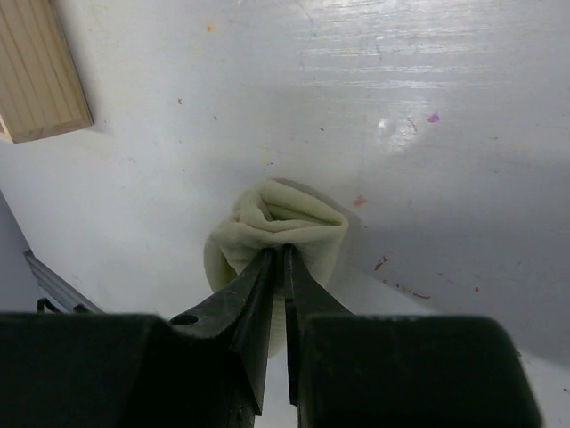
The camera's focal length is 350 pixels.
If we only count the gripper's forward direction, how far is the wooden organizer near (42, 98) from the fingertips in centimeters? Leave out the unit. -> 10.7
Is the wooden organizer leftward or rightward of the gripper? -> left
